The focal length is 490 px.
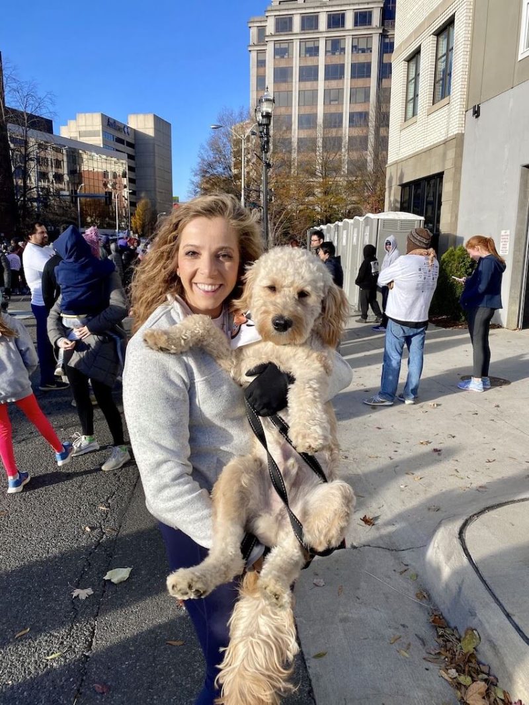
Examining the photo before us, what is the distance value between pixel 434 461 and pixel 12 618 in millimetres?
3696

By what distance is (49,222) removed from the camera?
143 feet

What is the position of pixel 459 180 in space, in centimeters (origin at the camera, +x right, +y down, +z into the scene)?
(524, -464, 1323)

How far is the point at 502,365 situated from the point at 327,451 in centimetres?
735

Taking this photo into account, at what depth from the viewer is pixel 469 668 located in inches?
93.6

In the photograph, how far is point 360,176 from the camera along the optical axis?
129 ft

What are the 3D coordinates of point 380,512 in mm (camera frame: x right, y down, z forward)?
(921, 1267, 3902)

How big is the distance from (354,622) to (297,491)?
50.6 inches

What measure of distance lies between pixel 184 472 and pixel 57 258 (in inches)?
226

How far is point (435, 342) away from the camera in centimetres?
1023

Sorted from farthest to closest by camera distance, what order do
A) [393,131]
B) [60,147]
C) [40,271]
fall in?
1. [60,147]
2. [393,131]
3. [40,271]

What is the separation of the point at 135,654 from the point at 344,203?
38.5m

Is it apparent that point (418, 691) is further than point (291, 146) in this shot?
No

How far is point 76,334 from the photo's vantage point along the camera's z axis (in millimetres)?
4980

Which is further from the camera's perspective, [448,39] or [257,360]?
[448,39]

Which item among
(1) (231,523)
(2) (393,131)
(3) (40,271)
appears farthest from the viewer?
(2) (393,131)

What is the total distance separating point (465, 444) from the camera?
17.1ft

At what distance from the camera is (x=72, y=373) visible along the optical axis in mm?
4992

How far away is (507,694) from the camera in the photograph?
7.21ft

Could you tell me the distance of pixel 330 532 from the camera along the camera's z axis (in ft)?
5.53

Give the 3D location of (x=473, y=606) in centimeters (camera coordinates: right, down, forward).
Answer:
(110, 133, 257)

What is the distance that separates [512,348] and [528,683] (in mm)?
8311

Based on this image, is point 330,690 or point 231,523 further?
point 330,690
